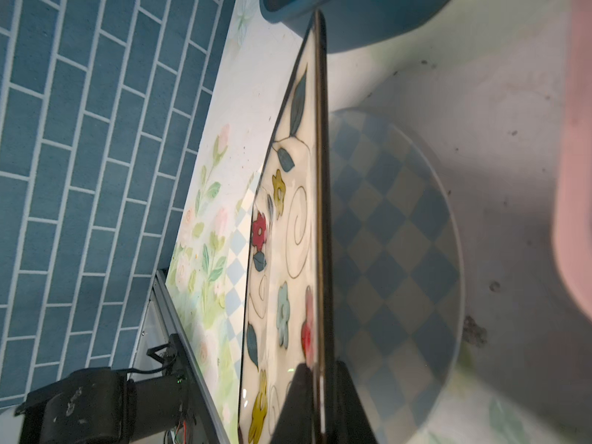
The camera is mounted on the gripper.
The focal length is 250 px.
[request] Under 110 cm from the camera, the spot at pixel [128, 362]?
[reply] yep
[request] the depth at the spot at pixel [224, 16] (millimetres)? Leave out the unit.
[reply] 532
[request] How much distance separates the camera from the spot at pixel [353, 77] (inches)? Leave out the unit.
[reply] 8.4
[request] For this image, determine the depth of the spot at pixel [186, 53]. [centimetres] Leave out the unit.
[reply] 51.9
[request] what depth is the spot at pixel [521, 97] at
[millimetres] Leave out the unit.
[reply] 120
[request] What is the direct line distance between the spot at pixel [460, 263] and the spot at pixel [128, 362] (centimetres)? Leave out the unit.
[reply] 77.5
